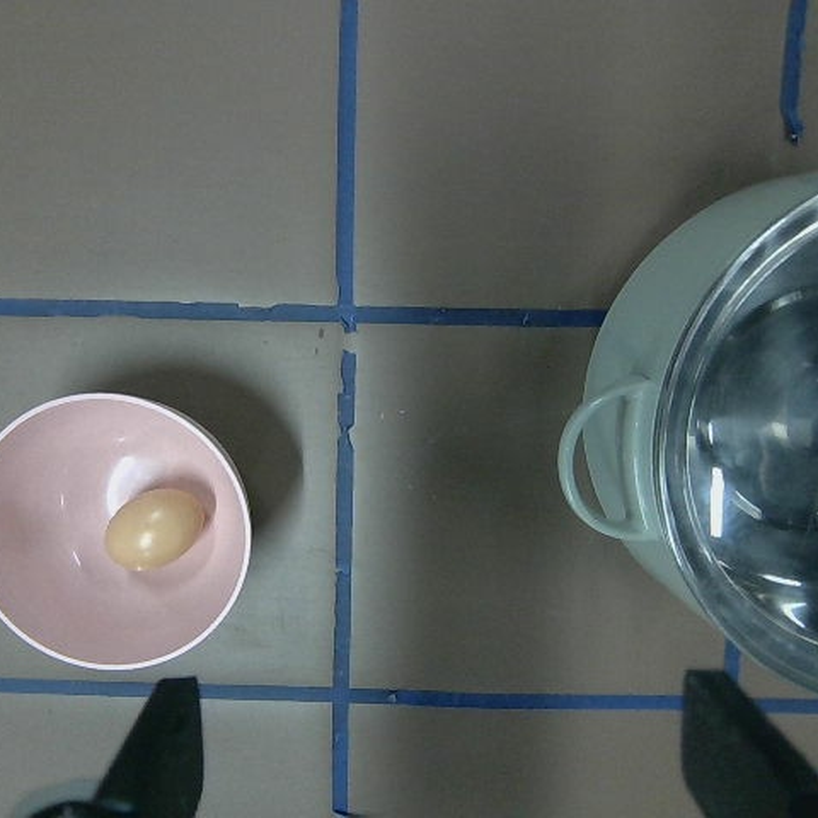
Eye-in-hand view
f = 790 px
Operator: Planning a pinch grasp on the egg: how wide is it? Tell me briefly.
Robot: Looks like 5.7 centimetres.
